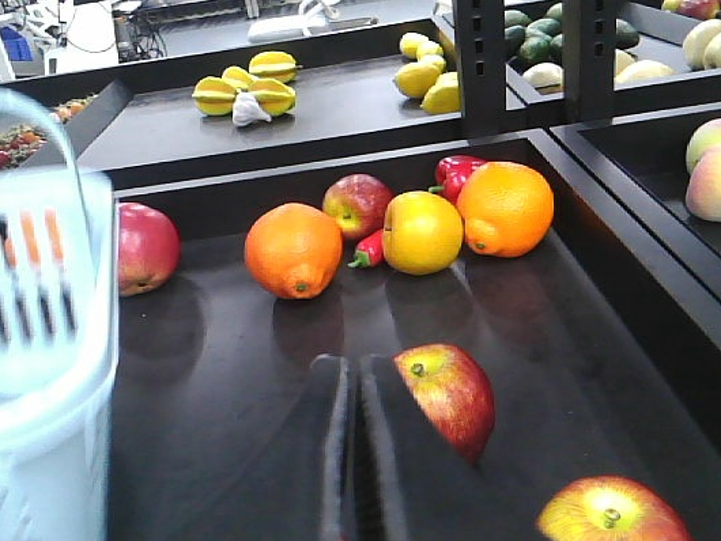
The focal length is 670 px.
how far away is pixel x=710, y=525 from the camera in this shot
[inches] 15.4
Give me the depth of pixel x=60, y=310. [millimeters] 521
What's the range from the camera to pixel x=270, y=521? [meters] 0.070
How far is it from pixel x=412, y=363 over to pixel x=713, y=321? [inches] 7.7
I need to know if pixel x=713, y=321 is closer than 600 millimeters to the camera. Yes
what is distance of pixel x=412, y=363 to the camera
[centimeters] 43.3
